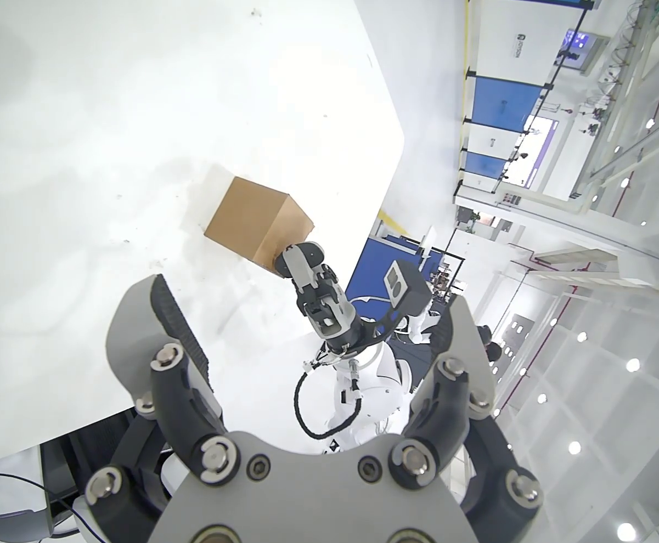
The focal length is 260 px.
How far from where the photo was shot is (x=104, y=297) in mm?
226

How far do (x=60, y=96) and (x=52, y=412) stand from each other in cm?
27.3

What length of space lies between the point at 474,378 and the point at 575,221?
7.677m

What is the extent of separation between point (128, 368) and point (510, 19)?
174.37 inches

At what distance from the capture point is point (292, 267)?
294 mm

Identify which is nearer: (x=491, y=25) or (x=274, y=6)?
(x=274, y=6)

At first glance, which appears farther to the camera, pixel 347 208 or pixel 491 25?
pixel 491 25

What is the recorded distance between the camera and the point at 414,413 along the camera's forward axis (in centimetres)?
8.2

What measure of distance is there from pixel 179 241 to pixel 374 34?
206.0 cm

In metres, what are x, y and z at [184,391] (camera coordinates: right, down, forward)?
(-0.042, 0.035, 0.071)

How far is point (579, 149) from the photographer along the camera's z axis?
229.95 inches

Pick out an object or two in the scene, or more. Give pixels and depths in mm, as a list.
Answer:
- carton [248,219]: 286 mm

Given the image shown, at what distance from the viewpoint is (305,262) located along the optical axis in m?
0.301

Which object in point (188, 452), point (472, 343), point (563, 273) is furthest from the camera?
point (563, 273)

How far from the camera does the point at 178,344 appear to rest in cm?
8.4

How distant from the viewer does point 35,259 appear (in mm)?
170

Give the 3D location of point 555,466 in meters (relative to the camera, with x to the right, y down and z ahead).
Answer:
(4.474, 3.821, 4.796)

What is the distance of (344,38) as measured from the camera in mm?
379
